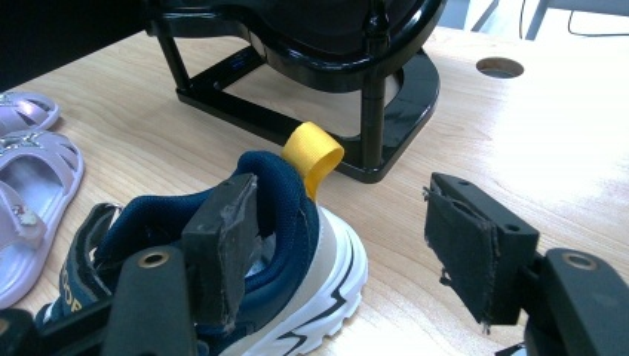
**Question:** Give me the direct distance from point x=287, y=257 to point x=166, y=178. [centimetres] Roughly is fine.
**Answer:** 20 cm.

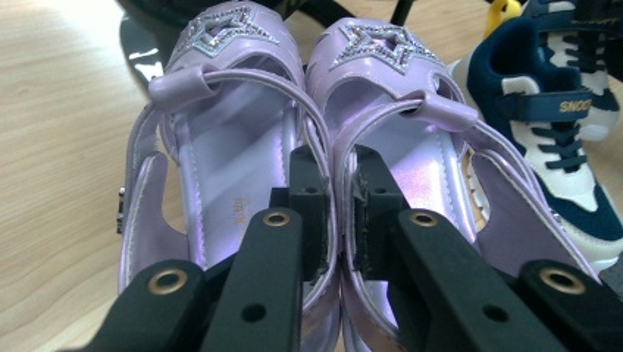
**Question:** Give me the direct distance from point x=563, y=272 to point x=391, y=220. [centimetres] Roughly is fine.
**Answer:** 4 cm.

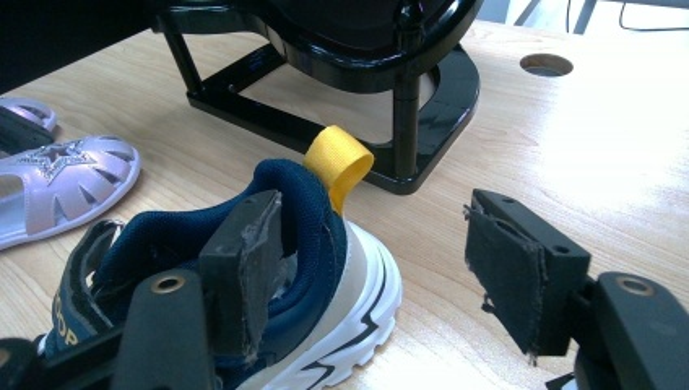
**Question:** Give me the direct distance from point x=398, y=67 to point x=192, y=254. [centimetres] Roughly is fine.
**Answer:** 14 cm.

